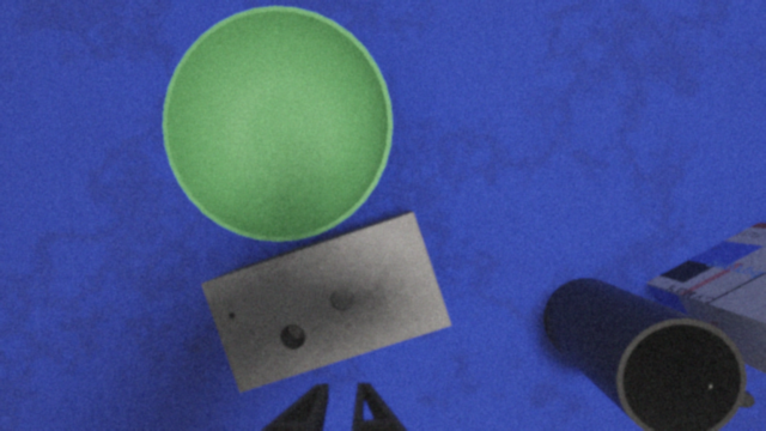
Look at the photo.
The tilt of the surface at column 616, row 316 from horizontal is 90°.
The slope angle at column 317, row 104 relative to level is 2°.
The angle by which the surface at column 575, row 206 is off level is 0°.
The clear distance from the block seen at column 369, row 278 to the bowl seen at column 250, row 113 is 0.6 centimetres.
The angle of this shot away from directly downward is 4°.
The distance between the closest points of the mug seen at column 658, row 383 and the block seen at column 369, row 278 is 8.2 centimetres.
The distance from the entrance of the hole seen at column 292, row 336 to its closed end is 2.0 centimetres.
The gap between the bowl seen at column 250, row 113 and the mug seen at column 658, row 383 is 16.3 centimetres.
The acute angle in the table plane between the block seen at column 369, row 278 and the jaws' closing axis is 18°.
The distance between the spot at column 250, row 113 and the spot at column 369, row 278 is 16.5 centimetres.
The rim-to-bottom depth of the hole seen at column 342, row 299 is 0.4 centimetres.
